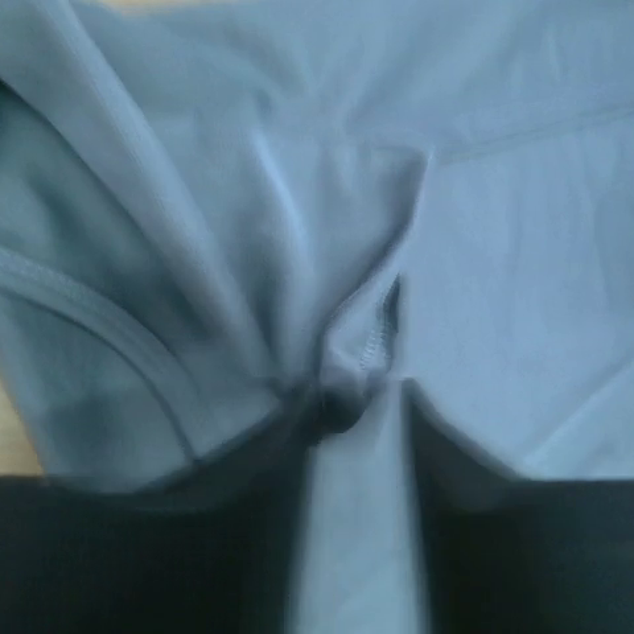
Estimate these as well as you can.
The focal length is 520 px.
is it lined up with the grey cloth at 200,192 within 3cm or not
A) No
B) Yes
A
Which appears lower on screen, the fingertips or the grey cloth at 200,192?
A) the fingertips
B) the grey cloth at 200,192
A
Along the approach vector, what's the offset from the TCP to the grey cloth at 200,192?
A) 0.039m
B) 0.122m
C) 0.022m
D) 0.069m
D
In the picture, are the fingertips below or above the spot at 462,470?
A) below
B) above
B
